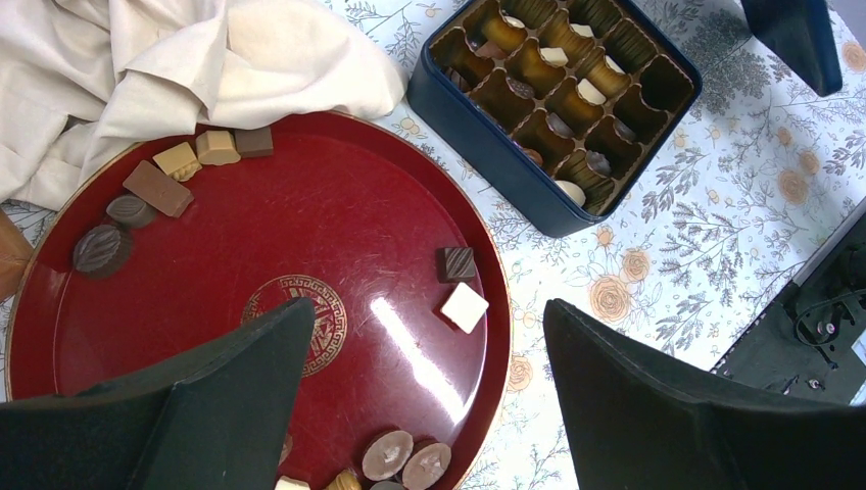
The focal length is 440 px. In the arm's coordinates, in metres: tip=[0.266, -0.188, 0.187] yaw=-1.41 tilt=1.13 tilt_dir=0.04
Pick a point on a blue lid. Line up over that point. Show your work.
Blue lid: pixel (788, 25)
Going straight down, the gripper lands at: (370, 331)
Error right in the picture ~ 0.336 m
Error up in the picture ~ 0.260 m
Picture right, in the arm's axes = (cos(yaw), sin(yaw)) = (cos(-1.41), sin(-1.41)) = (0.160, -0.987)
Picture up, in the arm's axes = (-sin(yaw), cos(yaw)) = (0.987, 0.160)
Move = error right * picture right + error up * picture up = 0.336 * (0.160, -0.987) + 0.260 * (0.987, 0.160) = (0.310, -0.290) m
Goal = tip + move = (0.266, -0.188) + (0.310, -0.290) = (0.576, -0.478) m
Distance to move = sqrt(0.310**2 + (-0.290)**2) = 0.424 m
Lined up already (within 0.02 m)? 0.424 >= 0.02, so no
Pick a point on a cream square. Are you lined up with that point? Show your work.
Cream square: pixel (464, 308)
Going straight down, the gripper lands at: (370, 331)
Error right in the picture ~ 0.065 m
Error up in the picture ~ 0.017 m
Picture right, in the arm's axes = (cos(yaw), sin(yaw)) = (cos(-1.41), sin(-1.41)) = (0.160, -0.987)
Picture up, in the arm's axes = (-sin(yaw), cos(yaw)) = (0.987, 0.160)
Move = error right * picture right + error up * picture up = 0.065 * (0.160, -0.987) + 0.017 * (0.987, 0.160) = (0.027, -0.061) m
Goal = tip + move = (0.266, -0.188) + (0.027, -0.061) = (0.293, -0.249) m
Distance to move = sqrt(0.027**2 + (-0.061)**2) = 0.067 m
Lined up (within 0.02 m)? 0.067 >= 0.02, so no
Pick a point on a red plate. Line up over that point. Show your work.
Red plate: pixel (320, 222)
Going straight down, the gripper lands at: (370, 331)
Error right in the picture ~ -0.039 m
Error up in the picture ~ 0.077 m
Picture right, in the arm's axes = (cos(yaw), sin(yaw)) = (cos(-1.41), sin(-1.41)) = (0.160, -0.987)
Picture up, in the arm's axes = (-sin(yaw), cos(yaw)) = (0.987, 0.160)
Move = error right * picture right + error up * picture up = -0.039 * (0.160, -0.987) + 0.077 * (0.987, 0.160) = (0.070, 0.051) m
Goal = tip + move = (0.266, -0.188) + (0.070, 0.051) = (0.336, -0.137) m
Distance to move = sqrt(0.070**2 + 0.051**2) = 0.087 m
Lined up already (within 0.02 m)? 0.087 >= 0.02, so no
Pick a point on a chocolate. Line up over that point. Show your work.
Chocolate: pixel (103, 247)
Going straight down, the gripper lands at: (370, 331)
Error right in the picture ~ -0.166 m
Error up in the picture ~ 0.047 m
Picture right, in the arm's axes = (cos(yaw), sin(yaw)) = (cos(-1.41), sin(-1.41)) = (0.160, -0.987)
Picture up, in the arm's axes = (-sin(yaw), cos(yaw)) = (0.987, 0.160)
Move = error right * picture right + error up * picture up = -0.166 * (0.160, -0.987) + 0.047 * (0.987, 0.160) = (0.020, 0.171) m
Goal = tip + move = (0.266, -0.188) + (0.020, 0.171) = (0.286, -0.017) m
Distance to move = sqrt(0.020**2 + 0.171**2) = 0.172 m
Lined up already (within 0.02 m)? 0.172 >= 0.02, so no
